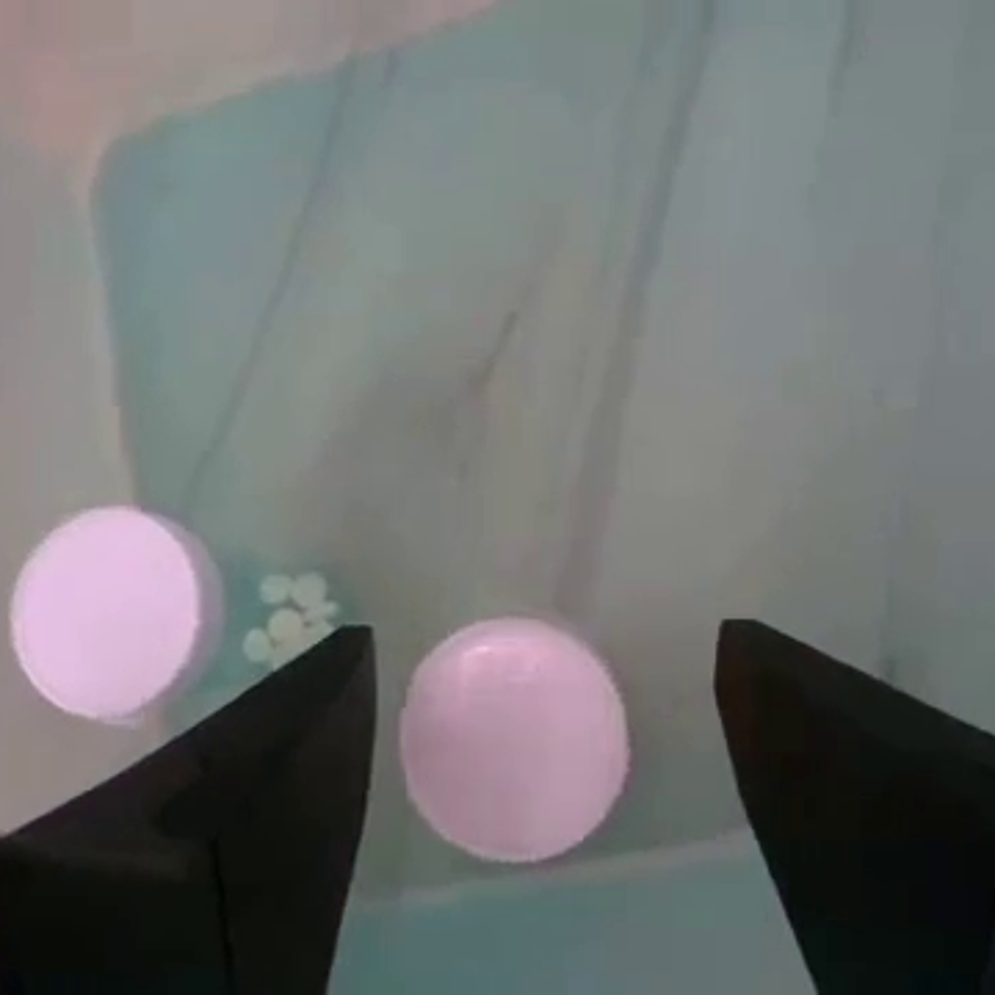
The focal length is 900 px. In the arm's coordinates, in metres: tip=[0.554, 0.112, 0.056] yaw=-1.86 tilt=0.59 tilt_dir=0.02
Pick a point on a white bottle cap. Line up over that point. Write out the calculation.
White bottle cap: at (515, 733)
Where the gripper would land: (541, 663)
Error right in the picture ≈ -0.002 m
Error up in the picture ≈ -0.009 m
Picture right, in the arm's axes = (cos(yaw), sin(yaw)) = (cos(-1.86), sin(-1.86)) = (-0.285, -0.958)
Picture up, in the arm's axes = (-sin(yaw), cos(yaw)) = (0.958, -0.285)
Move = error right · picture right + error up · picture up = -0.002 · (-0.285, -0.958) + (-0.009) · (0.958, -0.285) = (-0.008, 0.004) m
Goal = tip + move = (0.554, 0.112) + (-0.008, 0.004) = (0.546, 0.116) m
Distance to move = √((-0.008)² + 0.004²) = 0.009 m
Already lined up (within 0.02 m)? 0.009 < 0.02, so yes
